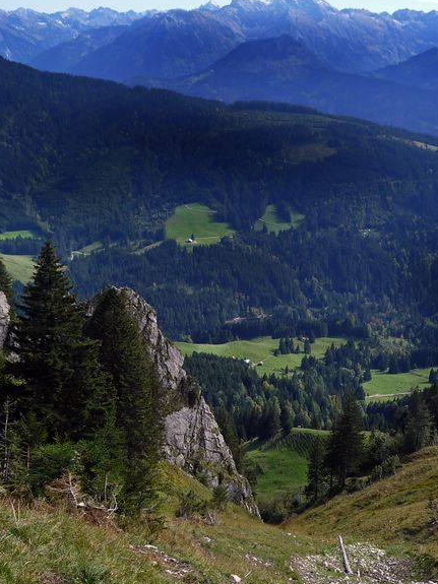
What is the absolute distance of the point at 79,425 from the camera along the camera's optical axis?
3025 centimetres

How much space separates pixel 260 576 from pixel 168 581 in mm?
7049

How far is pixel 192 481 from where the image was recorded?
66.6 m

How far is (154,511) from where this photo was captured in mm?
25503

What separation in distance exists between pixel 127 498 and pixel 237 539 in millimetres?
6140

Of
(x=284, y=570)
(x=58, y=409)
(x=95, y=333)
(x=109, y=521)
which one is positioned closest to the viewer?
(x=109, y=521)

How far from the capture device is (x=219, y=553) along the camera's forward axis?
2094cm

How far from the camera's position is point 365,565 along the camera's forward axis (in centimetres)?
2859

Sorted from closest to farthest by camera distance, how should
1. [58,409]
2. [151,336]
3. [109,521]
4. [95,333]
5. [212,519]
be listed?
[109,521]
[58,409]
[212,519]
[95,333]
[151,336]

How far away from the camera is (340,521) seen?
161ft

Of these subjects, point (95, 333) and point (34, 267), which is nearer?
point (34, 267)

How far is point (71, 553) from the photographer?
11009 millimetres

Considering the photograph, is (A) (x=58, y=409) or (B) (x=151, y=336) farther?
(B) (x=151, y=336)

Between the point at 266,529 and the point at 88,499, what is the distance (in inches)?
1058

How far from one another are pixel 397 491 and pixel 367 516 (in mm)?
7090

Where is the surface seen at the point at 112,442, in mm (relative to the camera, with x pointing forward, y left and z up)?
(30423, 5849, -8470)

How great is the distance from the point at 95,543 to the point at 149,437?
30.6 metres

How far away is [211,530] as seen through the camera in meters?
28.2

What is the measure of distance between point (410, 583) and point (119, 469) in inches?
633

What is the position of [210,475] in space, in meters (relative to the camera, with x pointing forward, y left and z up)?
(75.28, 1.05, -26.08)

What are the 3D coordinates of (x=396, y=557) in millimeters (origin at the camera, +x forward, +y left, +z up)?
(29785, -10327, -15503)

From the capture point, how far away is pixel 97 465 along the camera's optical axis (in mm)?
26277

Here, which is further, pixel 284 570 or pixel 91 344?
pixel 91 344
